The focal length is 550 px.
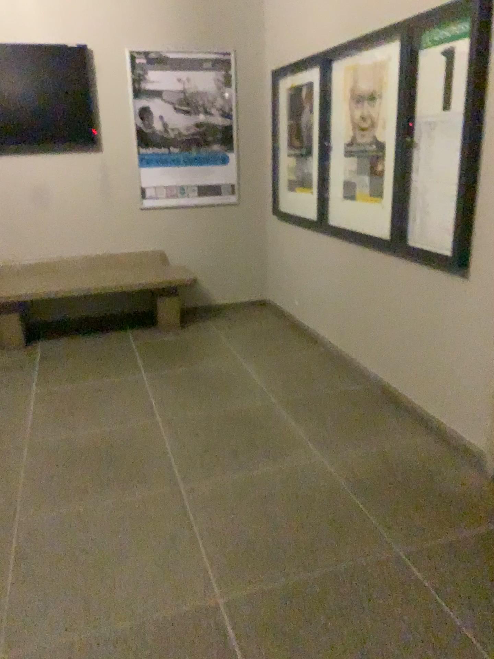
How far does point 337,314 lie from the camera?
3848mm

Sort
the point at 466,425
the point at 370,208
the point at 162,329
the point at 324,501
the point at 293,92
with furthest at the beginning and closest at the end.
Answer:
the point at 162,329 → the point at 293,92 → the point at 370,208 → the point at 466,425 → the point at 324,501

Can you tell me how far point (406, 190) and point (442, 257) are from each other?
1.49ft

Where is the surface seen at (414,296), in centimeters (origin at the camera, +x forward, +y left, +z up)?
(295, -90, 14)

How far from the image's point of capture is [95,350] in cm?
413

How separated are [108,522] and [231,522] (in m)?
0.50

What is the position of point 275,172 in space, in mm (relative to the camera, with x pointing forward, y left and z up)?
(4652, -247, 1261)

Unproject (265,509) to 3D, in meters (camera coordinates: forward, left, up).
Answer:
(2.29, -0.08, -0.78)

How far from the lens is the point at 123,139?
4.49m

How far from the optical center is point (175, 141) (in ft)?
15.1

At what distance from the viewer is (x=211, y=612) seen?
5.89 ft

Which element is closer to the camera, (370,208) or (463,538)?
(463,538)

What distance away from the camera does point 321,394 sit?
3.32 meters

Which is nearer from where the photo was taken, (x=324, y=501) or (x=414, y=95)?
(x=324, y=501)

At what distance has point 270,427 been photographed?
9.68 ft

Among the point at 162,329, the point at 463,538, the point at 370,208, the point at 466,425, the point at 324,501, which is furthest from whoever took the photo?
the point at 162,329

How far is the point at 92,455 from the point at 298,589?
1.28 meters

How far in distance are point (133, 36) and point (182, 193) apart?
4.11 ft

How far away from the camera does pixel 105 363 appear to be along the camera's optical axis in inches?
153

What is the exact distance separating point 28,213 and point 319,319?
2.46m

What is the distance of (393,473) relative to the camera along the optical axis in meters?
2.51

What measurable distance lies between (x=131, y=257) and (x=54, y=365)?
1284mm

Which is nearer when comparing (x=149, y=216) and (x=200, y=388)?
(x=200, y=388)
